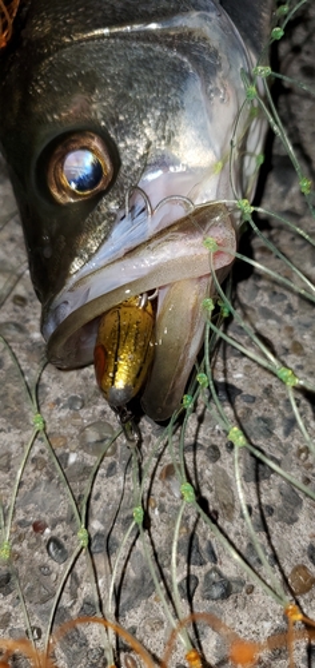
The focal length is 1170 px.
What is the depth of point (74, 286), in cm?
34.7
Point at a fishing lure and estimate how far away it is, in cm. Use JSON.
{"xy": [124, 349], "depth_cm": 34.5}
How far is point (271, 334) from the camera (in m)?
0.409
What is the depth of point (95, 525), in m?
0.372
